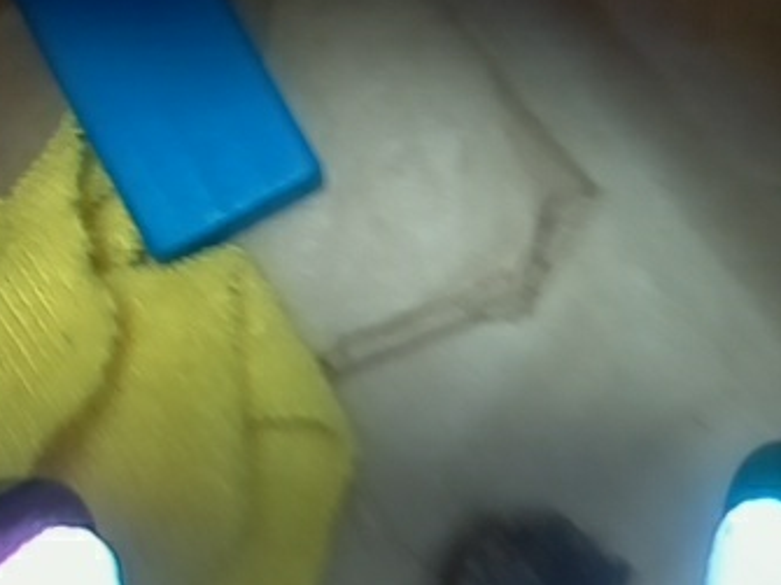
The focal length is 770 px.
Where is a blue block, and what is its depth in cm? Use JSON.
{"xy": [152, 54], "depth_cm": 11.9}
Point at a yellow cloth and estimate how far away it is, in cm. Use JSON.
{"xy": [66, 409], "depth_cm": 9.9}
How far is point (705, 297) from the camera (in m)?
0.130
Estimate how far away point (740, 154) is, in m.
0.126
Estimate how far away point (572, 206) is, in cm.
13.2
